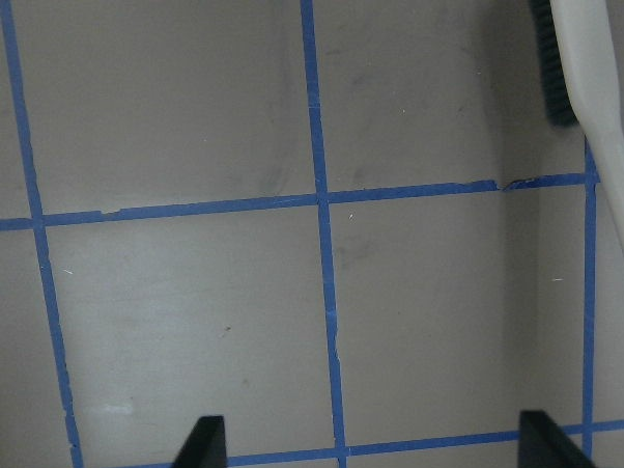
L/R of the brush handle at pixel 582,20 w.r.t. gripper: Right
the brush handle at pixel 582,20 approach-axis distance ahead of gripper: 20.9 cm
